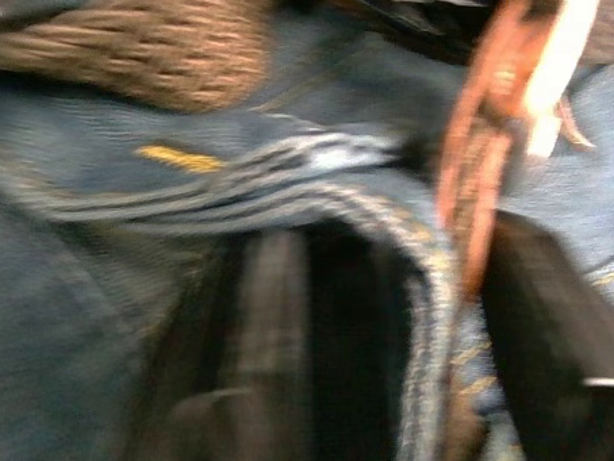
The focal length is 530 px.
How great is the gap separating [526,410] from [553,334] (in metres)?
0.011

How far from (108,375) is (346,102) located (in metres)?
0.069

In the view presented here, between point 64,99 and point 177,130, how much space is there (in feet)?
0.074

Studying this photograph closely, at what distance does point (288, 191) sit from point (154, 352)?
28 mm

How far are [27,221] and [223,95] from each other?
0.142 ft

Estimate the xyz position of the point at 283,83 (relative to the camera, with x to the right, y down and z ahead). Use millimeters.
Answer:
(-5, -31, 113)

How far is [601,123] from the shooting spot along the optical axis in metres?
0.120

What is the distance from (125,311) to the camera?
0.307 feet

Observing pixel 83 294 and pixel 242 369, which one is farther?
pixel 83 294

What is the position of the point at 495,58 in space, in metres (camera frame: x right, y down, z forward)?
(0.027, -0.025, 0.075)

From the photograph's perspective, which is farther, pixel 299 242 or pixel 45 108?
pixel 45 108

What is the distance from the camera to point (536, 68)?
72 mm

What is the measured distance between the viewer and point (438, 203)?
0.076 metres

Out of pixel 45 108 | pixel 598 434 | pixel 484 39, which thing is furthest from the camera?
pixel 45 108

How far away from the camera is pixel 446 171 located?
0.253 feet

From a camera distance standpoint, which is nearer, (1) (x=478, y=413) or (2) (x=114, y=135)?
(1) (x=478, y=413)

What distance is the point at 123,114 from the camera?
0.102 metres

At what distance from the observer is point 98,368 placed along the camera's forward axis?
9.4cm

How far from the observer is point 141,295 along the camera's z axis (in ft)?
0.309

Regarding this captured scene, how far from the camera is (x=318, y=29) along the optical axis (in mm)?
118

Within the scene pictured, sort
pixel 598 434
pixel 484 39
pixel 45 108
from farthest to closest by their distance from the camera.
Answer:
1. pixel 45 108
2. pixel 484 39
3. pixel 598 434

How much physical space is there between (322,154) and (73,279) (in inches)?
1.97

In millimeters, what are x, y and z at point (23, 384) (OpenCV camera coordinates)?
(-49, 27, 95)
